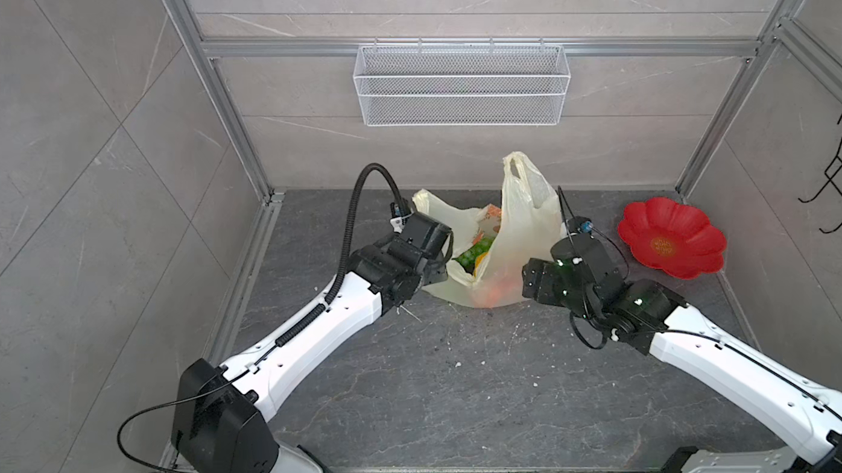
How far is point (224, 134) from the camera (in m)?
1.07
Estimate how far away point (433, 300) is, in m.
1.00
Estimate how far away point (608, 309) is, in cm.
55.2
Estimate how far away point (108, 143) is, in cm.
71.3
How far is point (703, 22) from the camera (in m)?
0.91
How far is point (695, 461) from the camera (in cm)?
64.6
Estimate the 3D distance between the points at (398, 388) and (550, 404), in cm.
30.2
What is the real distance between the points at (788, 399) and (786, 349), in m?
0.60
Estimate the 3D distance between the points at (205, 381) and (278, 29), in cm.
76.5
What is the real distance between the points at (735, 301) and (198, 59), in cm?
134.1
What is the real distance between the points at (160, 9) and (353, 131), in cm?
44.9
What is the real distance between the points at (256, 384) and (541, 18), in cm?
83.3
